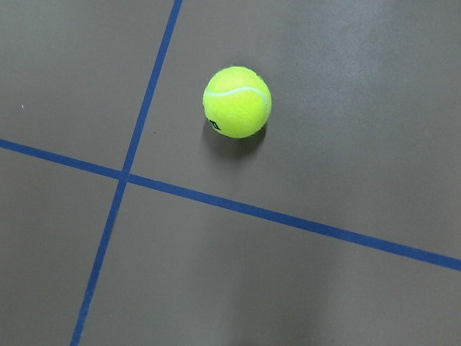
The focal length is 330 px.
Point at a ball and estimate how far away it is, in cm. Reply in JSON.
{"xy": [238, 101], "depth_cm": 29.9}
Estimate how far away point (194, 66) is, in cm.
38.2
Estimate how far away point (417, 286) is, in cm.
31.3
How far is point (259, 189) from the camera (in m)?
0.351
